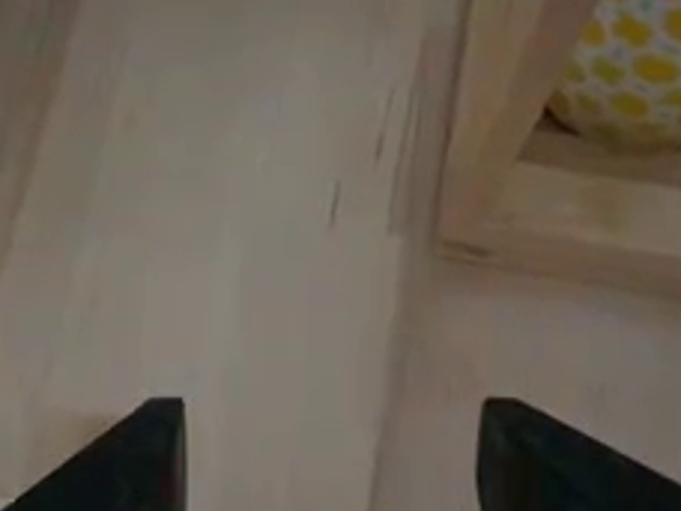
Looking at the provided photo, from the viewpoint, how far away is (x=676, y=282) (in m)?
0.273

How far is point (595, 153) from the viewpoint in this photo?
286 mm

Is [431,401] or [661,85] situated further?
[431,401]

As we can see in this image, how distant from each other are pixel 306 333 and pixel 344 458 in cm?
3.7

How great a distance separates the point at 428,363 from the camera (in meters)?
0.272

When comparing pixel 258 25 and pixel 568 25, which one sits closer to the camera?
pixel 568 25

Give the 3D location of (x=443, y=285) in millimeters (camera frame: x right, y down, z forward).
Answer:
(29, 9, 280)

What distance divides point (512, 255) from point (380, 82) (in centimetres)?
7.1

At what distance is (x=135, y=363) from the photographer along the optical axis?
0.877 ft

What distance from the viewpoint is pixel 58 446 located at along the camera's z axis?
0.258m

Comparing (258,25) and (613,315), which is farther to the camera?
(258,25)

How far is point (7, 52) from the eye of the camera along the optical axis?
11.84 inches

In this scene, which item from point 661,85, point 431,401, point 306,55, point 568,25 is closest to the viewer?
point 568,25

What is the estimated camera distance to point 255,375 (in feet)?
0.879

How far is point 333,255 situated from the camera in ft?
0.926

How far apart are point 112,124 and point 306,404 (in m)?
0.105

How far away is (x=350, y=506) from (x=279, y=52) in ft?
0.463

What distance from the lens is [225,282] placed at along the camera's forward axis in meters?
0.277

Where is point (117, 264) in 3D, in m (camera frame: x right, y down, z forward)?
(-0.065, 0.003, 0.277)

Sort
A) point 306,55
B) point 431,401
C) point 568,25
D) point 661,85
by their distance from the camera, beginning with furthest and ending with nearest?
point 306,55 > point 431,401 > point 661,85 > point 568,25

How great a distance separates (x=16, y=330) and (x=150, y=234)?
4.7 centimetres

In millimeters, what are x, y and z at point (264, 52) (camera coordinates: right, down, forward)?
(-25, -64, 306)

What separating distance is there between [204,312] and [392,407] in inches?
2.33
